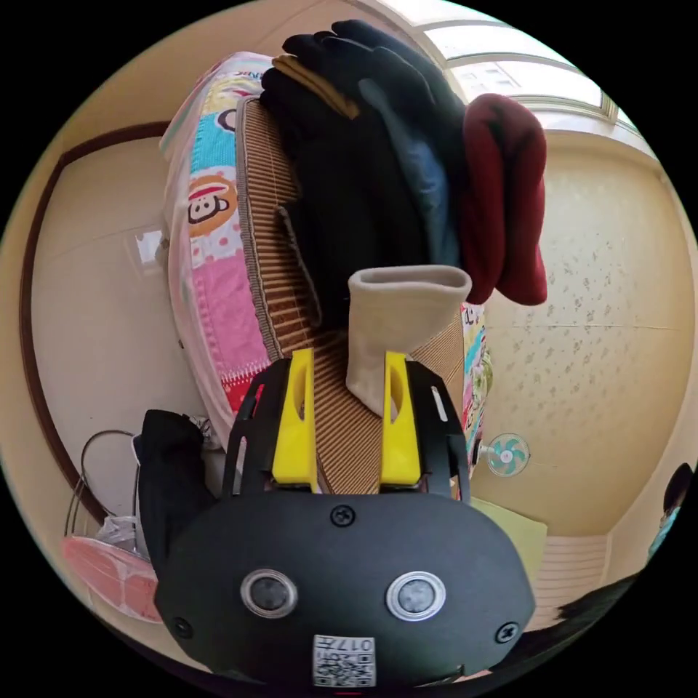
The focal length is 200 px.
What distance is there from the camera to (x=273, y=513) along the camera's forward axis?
45 mm

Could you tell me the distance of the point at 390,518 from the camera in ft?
0.147

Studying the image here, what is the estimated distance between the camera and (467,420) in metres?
1.165

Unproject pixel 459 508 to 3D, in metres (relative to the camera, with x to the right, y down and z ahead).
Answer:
(0.031, 0.045, 0.045)

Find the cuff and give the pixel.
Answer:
(404, 305)

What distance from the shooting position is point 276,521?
0.141 ft

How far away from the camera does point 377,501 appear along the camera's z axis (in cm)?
4.9

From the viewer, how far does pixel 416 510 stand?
0.046 m

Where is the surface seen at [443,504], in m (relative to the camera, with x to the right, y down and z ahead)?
(0.026, 0.043, 0.047)

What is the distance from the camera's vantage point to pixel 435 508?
0.046 metres

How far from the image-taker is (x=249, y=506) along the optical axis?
4.5 centimetres

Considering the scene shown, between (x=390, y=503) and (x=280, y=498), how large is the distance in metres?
0.032
